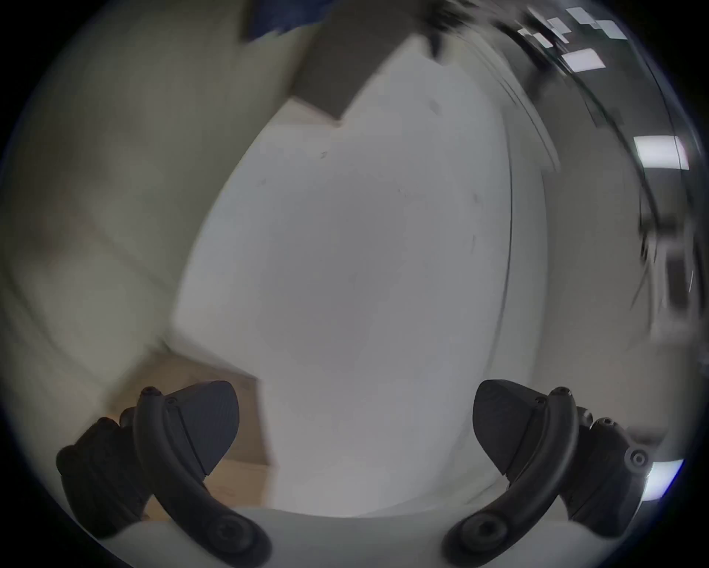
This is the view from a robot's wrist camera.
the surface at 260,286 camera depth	928 mm
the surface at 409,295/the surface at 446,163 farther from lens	the surface at 446,163
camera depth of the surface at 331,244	1098 mm
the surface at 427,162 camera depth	1480 mm
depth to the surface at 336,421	1042 mm
